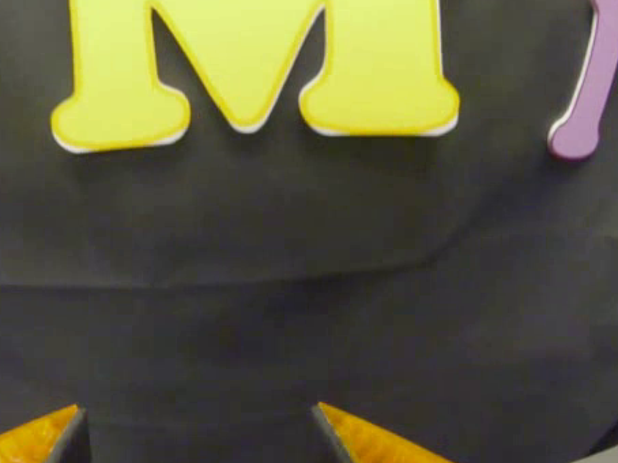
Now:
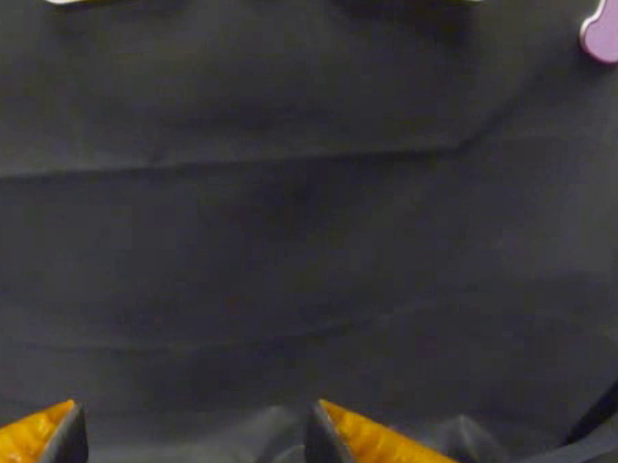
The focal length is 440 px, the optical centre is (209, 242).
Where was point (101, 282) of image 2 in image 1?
[109, 372]
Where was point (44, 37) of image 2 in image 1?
[61, 169]
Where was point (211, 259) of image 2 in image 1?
[204, 357]
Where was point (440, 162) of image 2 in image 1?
[407, 274]
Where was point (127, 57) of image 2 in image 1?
[133, 196]
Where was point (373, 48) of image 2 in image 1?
[345, 183]
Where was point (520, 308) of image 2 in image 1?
[495, 388]
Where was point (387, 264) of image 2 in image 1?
[361, 360]
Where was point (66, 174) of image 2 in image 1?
[81, 287]
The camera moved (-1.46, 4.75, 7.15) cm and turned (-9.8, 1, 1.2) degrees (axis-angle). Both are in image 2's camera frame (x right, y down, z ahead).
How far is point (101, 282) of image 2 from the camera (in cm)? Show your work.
Match in image 1: (109, 372)
Lens distortion: too large to triangulate
Estimated depth ≈ 44.8 cm
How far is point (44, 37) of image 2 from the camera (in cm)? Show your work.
Match in image 1: (61, 169)
Lens distortion: too large to triangulate
Estimated depth ≈ 27.4 cm
